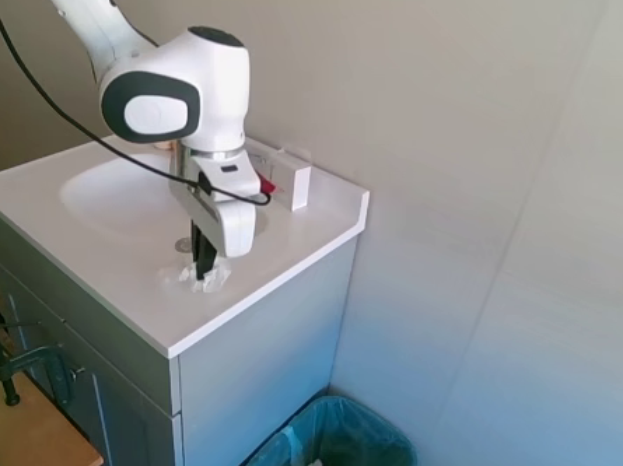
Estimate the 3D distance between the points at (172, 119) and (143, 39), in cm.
13.4
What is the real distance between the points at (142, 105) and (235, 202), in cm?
15.5
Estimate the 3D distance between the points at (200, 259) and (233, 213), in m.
0.14
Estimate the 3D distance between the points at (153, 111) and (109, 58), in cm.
9.6
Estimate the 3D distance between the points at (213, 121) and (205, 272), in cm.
24.6
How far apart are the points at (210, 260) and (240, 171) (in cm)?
17.6
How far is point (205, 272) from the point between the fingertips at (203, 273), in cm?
1.3
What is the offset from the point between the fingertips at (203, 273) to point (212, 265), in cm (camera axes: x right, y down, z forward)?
1.3, -1.3, -1.7
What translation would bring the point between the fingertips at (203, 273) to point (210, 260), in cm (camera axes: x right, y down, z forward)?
1.2, -1.9, -2.5
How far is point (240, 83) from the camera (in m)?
0.62
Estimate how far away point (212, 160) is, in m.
0.66
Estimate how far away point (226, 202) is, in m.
0.65
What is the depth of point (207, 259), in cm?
78.2
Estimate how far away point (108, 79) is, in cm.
58.9
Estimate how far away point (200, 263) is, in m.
0.78
